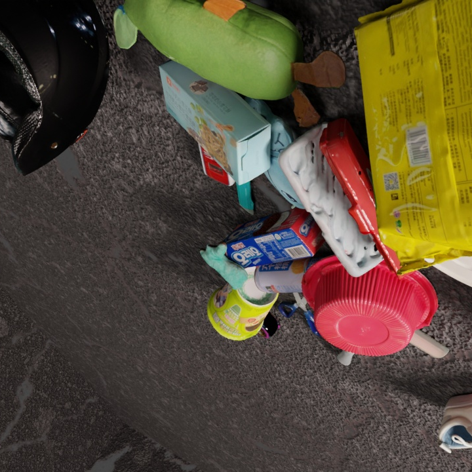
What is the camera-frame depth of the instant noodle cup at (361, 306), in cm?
83.7
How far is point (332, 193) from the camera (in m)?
0.667
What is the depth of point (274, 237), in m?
0.886
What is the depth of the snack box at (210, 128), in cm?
73.9
